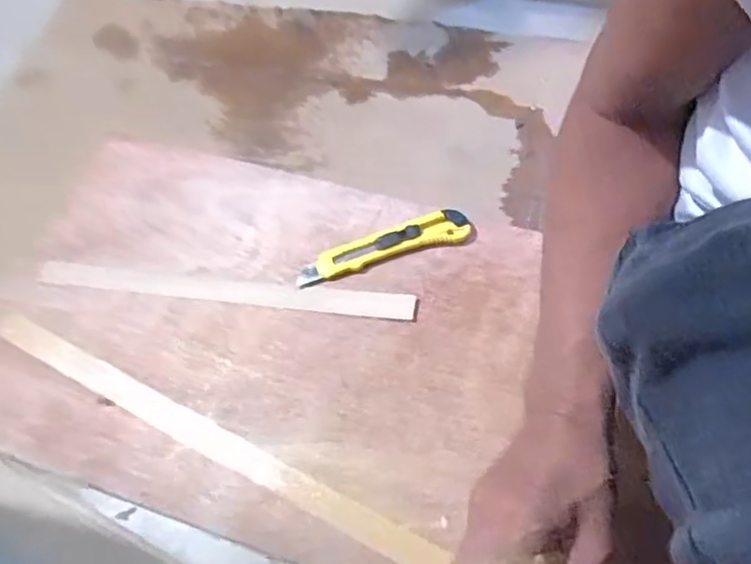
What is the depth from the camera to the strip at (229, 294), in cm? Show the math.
Edges: (40, 272), (417, 308)
Physical size across the view ≈ 34.6 cm
Size in pixels = √((417 − 40)² + (308 − 272)²) = 379 px
Focal length ≈ 620 px
Depth = focal length × physical size ÷ size in pixels = 620 × 34.6 ÷ 379 = 56.6 cm
